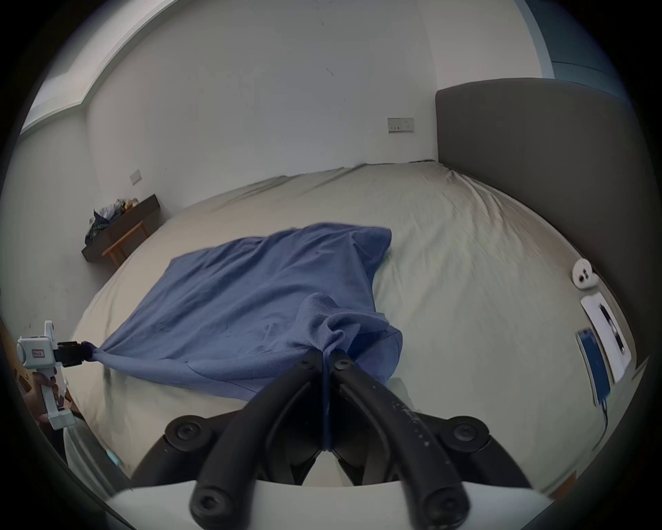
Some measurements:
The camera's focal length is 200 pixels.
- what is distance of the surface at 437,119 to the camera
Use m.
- 0.893 m.
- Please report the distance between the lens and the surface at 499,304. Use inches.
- 9.5 in.
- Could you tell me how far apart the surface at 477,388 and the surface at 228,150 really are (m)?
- 1.552 m.
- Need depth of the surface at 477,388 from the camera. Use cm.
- 16.3 cm.
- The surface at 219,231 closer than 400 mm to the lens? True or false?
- False.
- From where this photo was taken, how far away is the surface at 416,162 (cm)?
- 112.4 cm.
